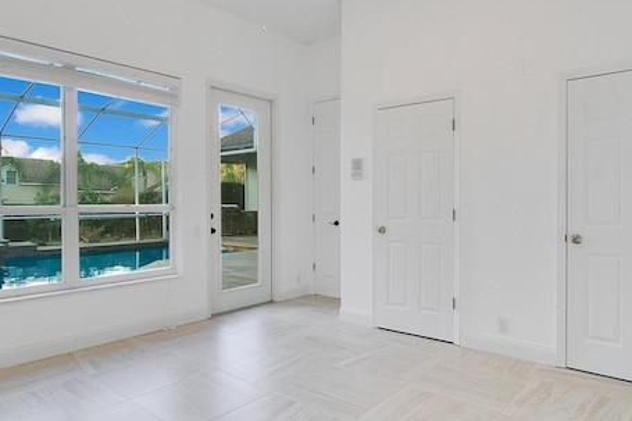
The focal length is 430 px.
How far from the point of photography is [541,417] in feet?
7.78

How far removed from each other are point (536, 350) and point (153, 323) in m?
3.42

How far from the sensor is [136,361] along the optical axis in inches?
137

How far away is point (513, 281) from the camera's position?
3.30 meters

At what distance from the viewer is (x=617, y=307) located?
111 inches

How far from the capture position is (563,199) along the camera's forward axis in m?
3.03

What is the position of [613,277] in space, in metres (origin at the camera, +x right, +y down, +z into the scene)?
(2.10, 0.47, 2.84)

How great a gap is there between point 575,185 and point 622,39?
1.04 meters

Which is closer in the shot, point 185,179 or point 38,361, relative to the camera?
point 38,361

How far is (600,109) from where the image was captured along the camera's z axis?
113 inches

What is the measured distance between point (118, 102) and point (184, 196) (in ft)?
3.43

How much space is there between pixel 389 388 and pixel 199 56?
145 inches

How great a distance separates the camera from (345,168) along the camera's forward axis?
4.46 m

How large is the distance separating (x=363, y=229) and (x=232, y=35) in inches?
102

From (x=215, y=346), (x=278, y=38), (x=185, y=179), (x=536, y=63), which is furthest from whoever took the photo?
(x=278, y=38)

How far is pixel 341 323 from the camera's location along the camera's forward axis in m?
4.39

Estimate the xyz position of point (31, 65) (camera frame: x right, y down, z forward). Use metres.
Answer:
(-2.24, -1.15, 3.64)

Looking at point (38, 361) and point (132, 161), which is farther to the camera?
point (132, 161)

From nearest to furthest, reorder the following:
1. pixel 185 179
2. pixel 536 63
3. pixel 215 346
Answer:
pixel 536 63, pixel 215 346, pixel 185 179

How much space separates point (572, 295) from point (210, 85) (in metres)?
4.00

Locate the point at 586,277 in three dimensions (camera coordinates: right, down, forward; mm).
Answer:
(1979, 486, 2956)

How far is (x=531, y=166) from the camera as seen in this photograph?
3.18 m

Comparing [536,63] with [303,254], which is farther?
[303,254]
